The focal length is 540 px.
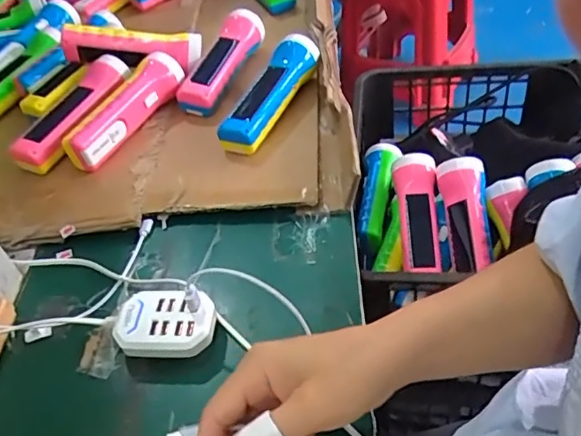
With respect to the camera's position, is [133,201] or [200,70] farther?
[200,70]

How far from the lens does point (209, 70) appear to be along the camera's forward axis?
633mm

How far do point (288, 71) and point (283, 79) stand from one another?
0.01 m

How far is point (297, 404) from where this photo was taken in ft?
0.94

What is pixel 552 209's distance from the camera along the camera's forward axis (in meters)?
0.39

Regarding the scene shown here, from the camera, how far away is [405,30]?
2.00 m

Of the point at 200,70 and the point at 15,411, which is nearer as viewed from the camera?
the point at 15,411

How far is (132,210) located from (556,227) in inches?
14.28

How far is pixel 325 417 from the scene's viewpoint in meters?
0.28

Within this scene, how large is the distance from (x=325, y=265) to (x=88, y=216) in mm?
228

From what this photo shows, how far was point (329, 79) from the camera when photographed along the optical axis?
573 mm

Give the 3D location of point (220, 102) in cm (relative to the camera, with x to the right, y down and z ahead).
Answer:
(-8.2, -13.5, 62.9)

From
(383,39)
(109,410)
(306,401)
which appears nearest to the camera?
(306,401)

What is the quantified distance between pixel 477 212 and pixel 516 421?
0.785ft

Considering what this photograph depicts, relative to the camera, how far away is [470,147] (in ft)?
2.44

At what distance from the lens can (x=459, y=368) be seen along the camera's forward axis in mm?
353

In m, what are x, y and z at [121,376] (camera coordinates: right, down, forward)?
(-0.127, 0.119, 0.404)

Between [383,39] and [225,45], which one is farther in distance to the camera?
[383,39]

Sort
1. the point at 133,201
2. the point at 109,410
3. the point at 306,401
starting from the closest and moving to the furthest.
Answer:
1. the point at 306,401
2. the point at 109,410
3. the point at 133,201

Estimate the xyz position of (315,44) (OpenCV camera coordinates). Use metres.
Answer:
(0.029, -0.200, 0.624)

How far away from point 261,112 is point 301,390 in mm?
341

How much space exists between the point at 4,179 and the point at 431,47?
1315 millimetres

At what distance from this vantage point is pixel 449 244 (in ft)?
1.99
